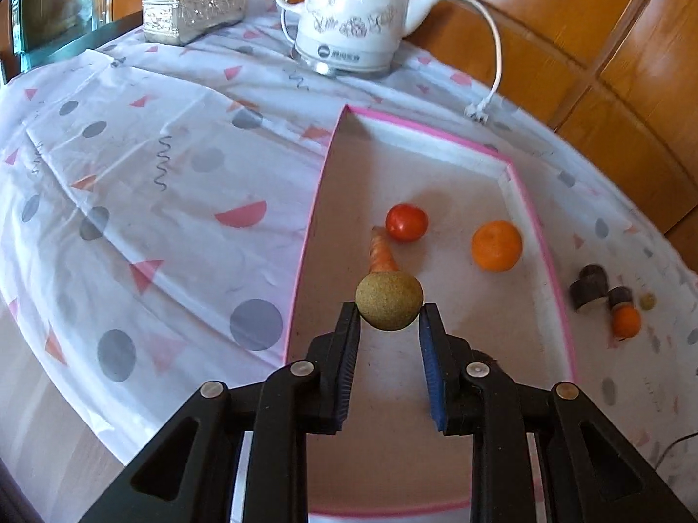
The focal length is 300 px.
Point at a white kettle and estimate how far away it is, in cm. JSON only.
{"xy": [356, 12], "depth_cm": 28.7}
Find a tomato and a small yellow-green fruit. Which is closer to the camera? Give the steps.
Tomato: at (405, 221), depth ≈ 20.3 cm
Small yellow-green fruit: at (389, 298), depth ≈ 11.1 cm
Compare the depths: 11.1 < 20.3
Answer: small yellow-green fruit
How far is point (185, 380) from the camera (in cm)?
11.6
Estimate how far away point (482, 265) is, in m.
0.217
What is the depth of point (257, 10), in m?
0.423
